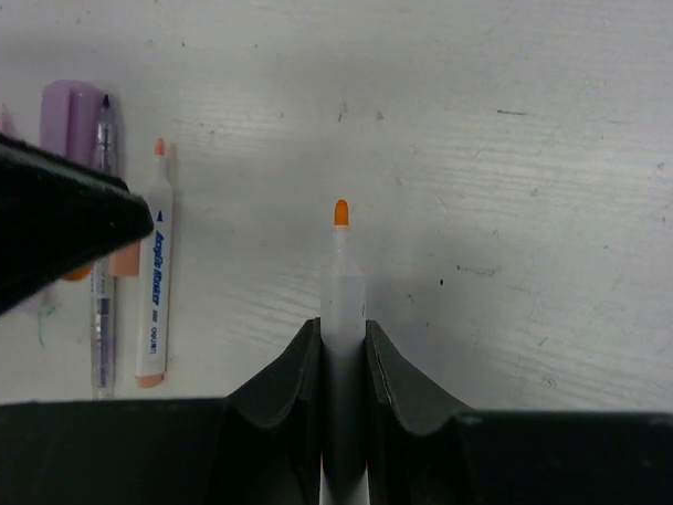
Operator: Point (267, 398) or point (534, 392): which one is nearer the camera?
Robot: Point (267, 398)
Operator: So how far is point (534, 392) from point (0, 360)? Roughly is fine. Write numbers in words.
Robot: Eleven inches
Operator: I want to know how far point (648, 339) is from the camera. Roughly is fine. Write numbers in words.
Robot: Six inches
Operator: am i right that point (581, 202) is further from camera than point (32, 38)
(yes/no)
Robot: No
Operator: How far does the camera sit from point (217, 169)? Roughly is fine. Write numbers in words.
Robot: Eight inches
